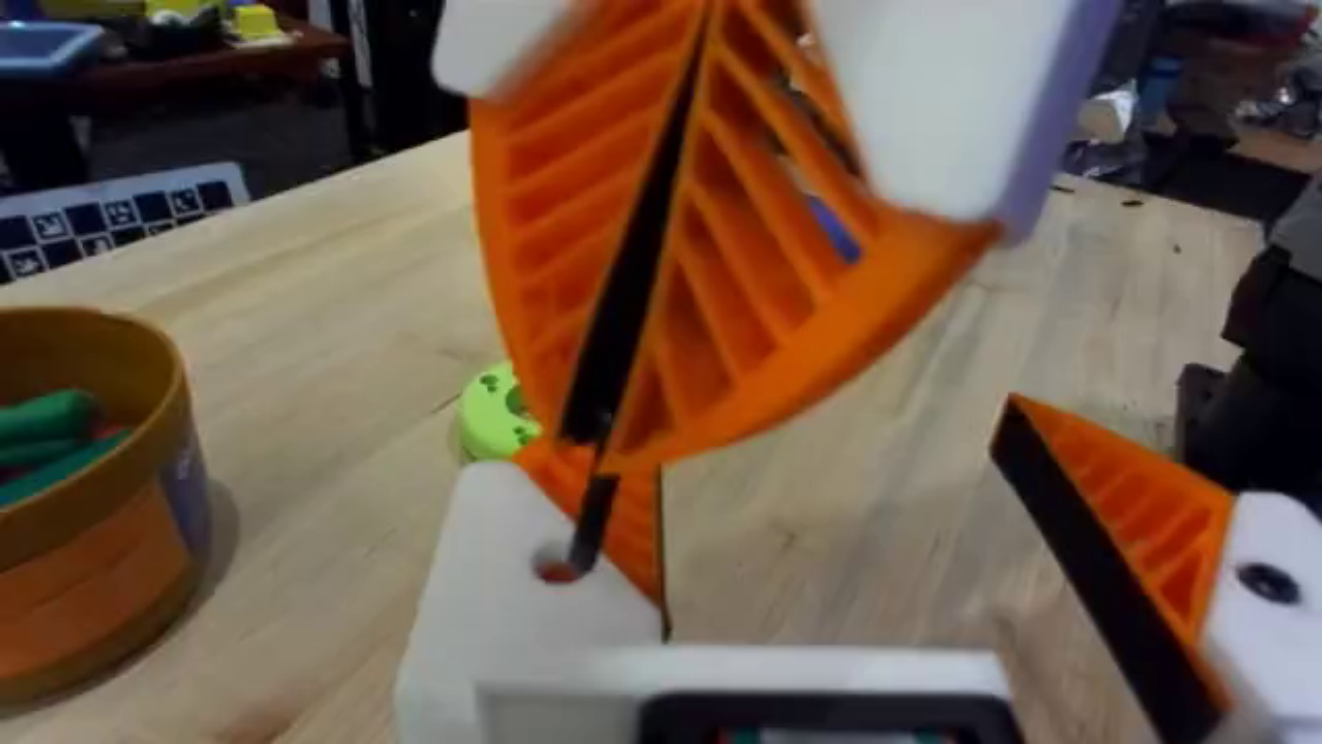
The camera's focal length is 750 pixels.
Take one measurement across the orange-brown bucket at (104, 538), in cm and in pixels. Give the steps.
Actual size: about 14.4 cm
Edges: (104, 315), (104, 668)
Size in the image = 668 - 315 = 353 px
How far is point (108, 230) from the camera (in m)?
1.33
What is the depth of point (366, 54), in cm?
266.5
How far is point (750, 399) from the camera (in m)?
0.12
